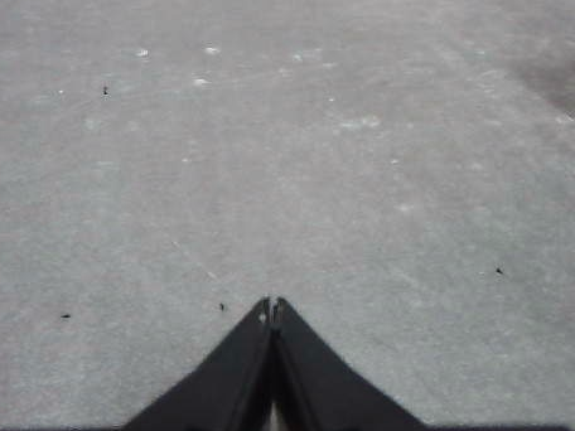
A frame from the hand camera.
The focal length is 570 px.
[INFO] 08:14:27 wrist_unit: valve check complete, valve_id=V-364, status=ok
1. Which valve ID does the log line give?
It gives V-364.
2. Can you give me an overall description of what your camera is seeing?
I see a wide, mostly bare grey surface with pale marks and a few tiny dark specks scattered over it. A dark, pointed shape that looks like my gripper comes up from the bottom edge of the view. There is also a darker patch near the upper right.
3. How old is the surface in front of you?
I can't tell its age from the photo.
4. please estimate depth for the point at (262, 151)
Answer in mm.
396
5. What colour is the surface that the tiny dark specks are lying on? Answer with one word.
Grey
